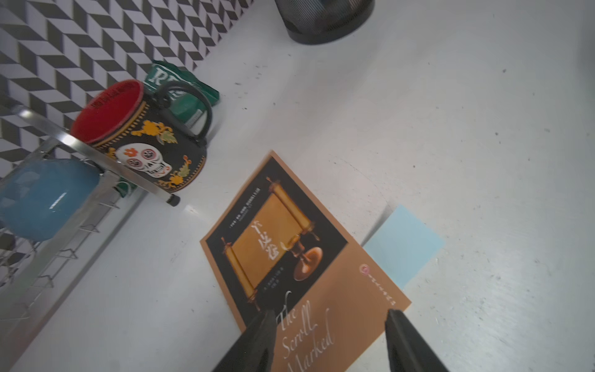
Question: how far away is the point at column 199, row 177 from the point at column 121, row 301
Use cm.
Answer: 18.7 centimetres.

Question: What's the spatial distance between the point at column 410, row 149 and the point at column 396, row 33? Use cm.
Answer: 22.0 centimetres.

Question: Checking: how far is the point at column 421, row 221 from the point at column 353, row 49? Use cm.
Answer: 29.9 centimetres.

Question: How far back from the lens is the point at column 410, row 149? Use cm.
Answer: 25.4 centimetres.

